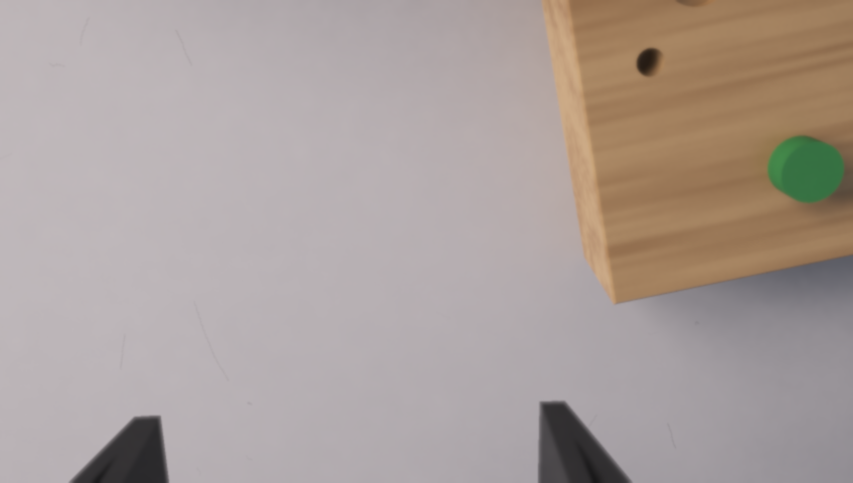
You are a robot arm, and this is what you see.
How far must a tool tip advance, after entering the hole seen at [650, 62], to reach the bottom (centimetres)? 1
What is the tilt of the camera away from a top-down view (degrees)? 18
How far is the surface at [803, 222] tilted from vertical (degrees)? 90
